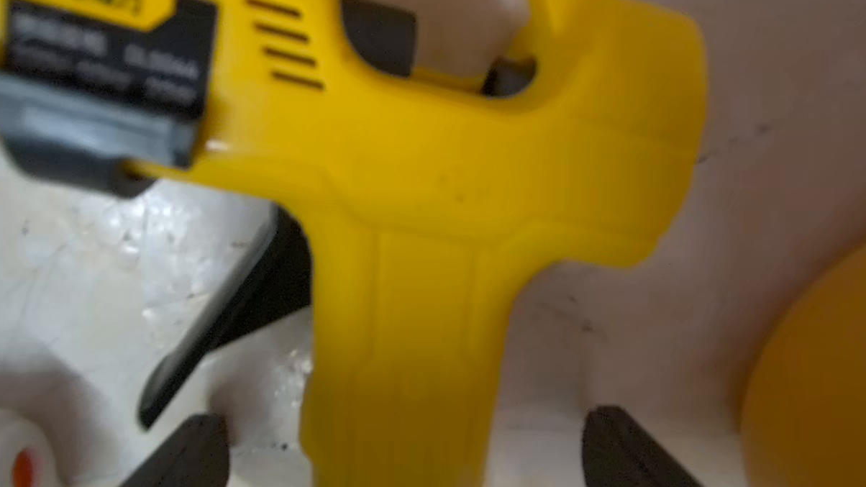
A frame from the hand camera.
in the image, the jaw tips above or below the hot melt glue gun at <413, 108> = Below.
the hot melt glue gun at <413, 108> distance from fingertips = 6.8 centimetres.
